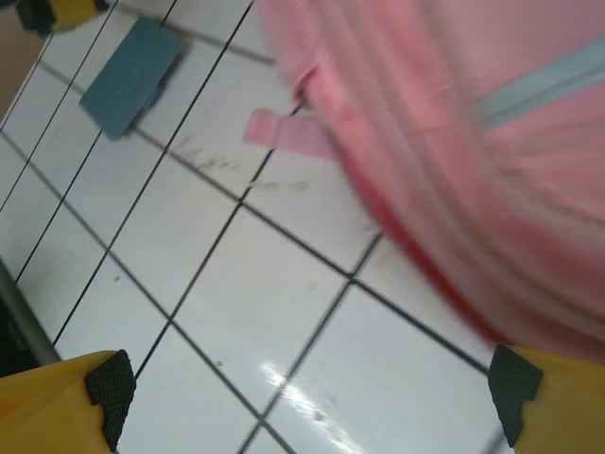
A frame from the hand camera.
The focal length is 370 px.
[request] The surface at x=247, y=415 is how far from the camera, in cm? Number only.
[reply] 22.6
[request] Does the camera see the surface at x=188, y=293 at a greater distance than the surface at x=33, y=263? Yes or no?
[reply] no
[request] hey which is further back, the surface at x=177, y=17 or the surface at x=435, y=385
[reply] surface at x=177, y=17
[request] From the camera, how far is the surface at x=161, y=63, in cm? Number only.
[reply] 31.7
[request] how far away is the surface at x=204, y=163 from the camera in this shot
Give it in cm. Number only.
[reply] 29.0
